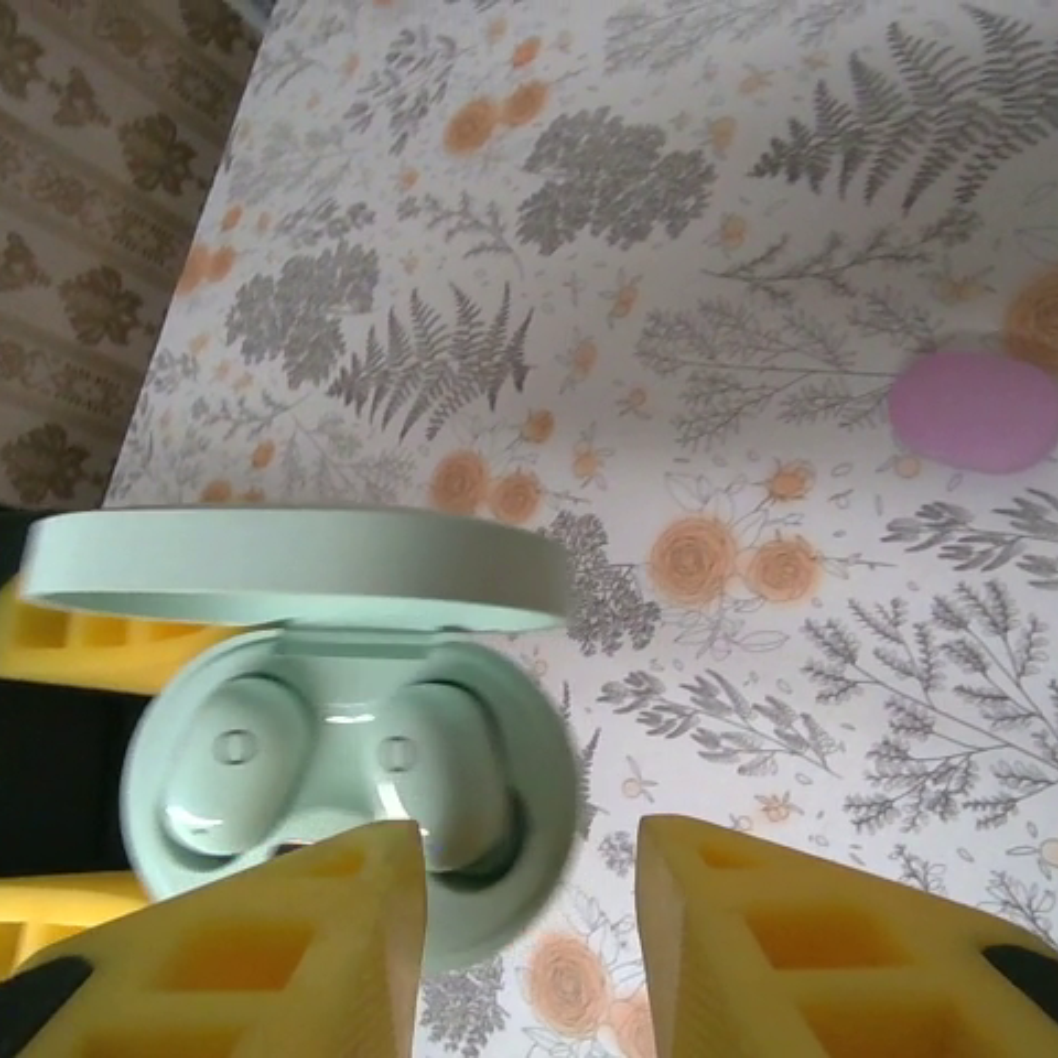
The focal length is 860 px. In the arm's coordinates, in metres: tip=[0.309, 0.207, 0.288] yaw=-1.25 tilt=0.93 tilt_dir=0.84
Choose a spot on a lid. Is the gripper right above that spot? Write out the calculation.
Lid: pixel (393, 567)
Spot straight below the gripper: (557, 854)
Error right in the image ~ 0.006 m, ignoring height (the point only appears left of the landing spot because of the viewpoint)
Error up in the image ~ 0.024 m
Image right, in the arm's axes = (cos(yaw), sin(yaw)) = (cos(-1.25), sin(-1.25)) = (0.315, -0.949)
Image up, in the arm's axes = (-sin(yaw), cos(yaw)) = (0.949, 0.315)
Move = error right * image right + error up * image up = 0.006 * (0.315, -0.949) + 0.024 * (0.949, 0.315) = (0.025, 0.002) m
Target = tip + move = (0.309, 0.207) + (0.025, 0.002) = (0.334, 0.209) m
Length of the move = sqrt(0.025**2 + 0.002**2) = 0.025 m
Lined up (within 0.02 m)? 0.025 >= 0.02, so no
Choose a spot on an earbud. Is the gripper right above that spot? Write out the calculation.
Earbud: pixel (245, 743)
Spot straight below the gripper: (557, 854)
Error right in the image ~ -0.029 m
Error up in the image ~ 0.013 m
Image right, in the arm's axes = (cos(yaw), sin(yaw)) = (cos(-1.25), sin(-1.25)) = (0.315, -0.949)
Image up, in the arm's axes = (-sin(yaw), cos(yaw)) = (0.949, 0.315)
Move = error right * image right + error up * image up = -0.029 * (0.315, -0.949) + 0.013 * (0.949, 0.315) = (0.003, 0.032) m
Target = tip + move = (0.309, 0.207) + (0.003, 0.032) = (0.312, 0.239) m
Length of the move = sqrt(0.003**2 + 0.032**2) = 0.032 m
Lined up (within 0.02 m)? 0.032 >= 0.02, so no
